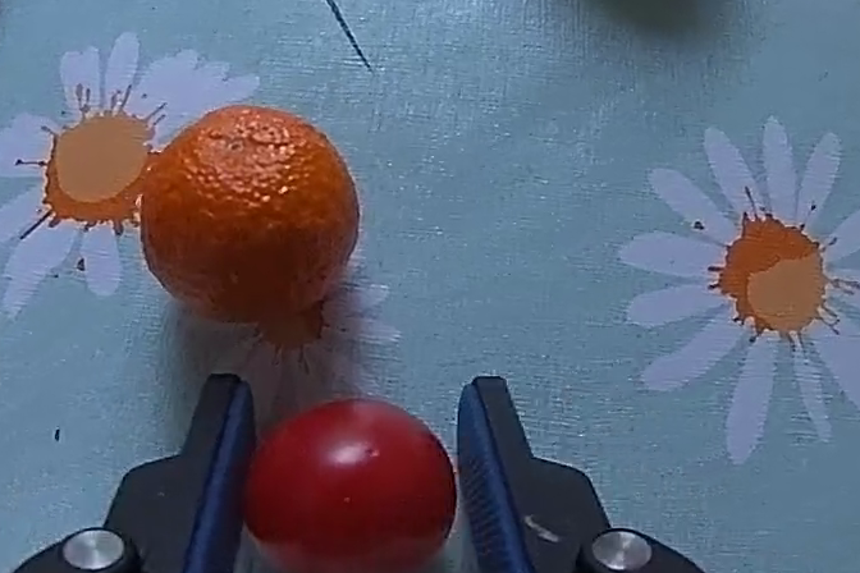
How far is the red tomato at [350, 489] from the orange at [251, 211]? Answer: About 4.2 cm
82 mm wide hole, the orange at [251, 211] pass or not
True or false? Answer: True
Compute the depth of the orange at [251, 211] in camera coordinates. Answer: About 11.5 cm
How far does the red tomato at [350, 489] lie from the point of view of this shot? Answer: About 10.0 cm
